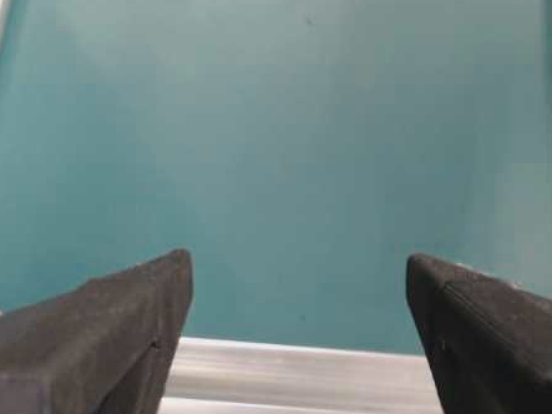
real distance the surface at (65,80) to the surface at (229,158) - 71 mm
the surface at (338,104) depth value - 306 mm
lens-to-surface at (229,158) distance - 295 mm
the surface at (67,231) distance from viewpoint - 281 mm
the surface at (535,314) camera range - 115 mm
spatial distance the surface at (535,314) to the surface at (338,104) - 199 mm
